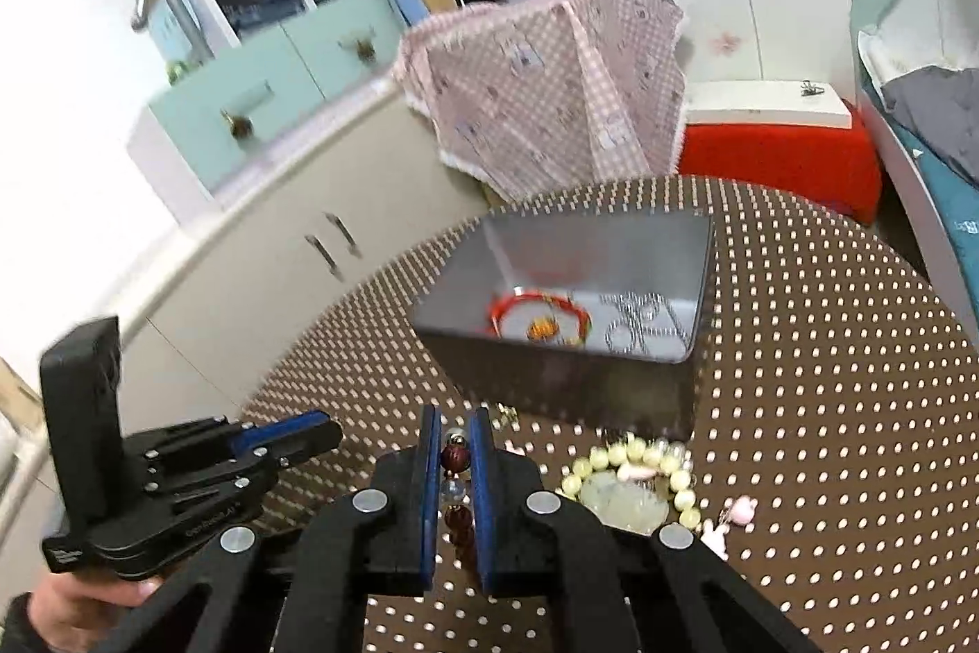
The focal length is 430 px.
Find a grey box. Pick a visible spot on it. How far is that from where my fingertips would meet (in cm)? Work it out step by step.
Where the fingertips would meet: pixel (455, 432), depth ≈ 12.9 cm
Grey box: pixel (640, 270), depth ≈ 23.5 cm
Ahead = object depth - fingertip depth = 23.5 - 12.9 = 10.6 cm
Right of the fingertips ≈ 11.0 cm
Down from the fingertips ≈ -6.2 cm
Distance = √(ahead² + right² + down²) = √(10.6² + 11.0² + (-6.2)²) = 16.5 cm
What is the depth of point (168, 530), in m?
0.129
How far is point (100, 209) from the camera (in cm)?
83.0
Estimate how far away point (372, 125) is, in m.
0.914
